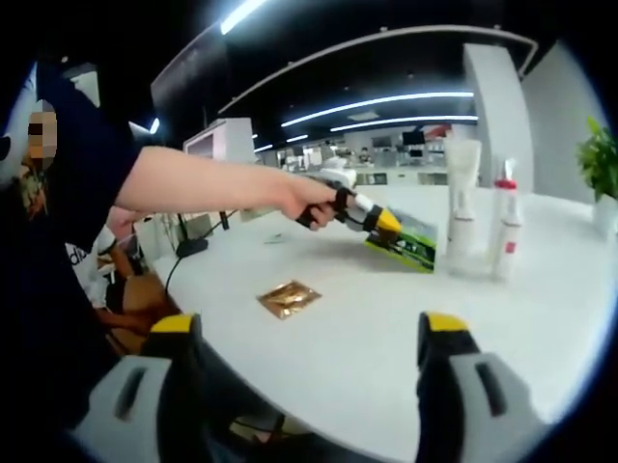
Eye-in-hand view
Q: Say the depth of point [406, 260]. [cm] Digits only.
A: 28.5
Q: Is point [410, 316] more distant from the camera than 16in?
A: No
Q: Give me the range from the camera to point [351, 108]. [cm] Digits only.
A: 413.0
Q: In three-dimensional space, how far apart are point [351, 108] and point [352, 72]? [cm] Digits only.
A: 139.4
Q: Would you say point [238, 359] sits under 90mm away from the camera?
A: No
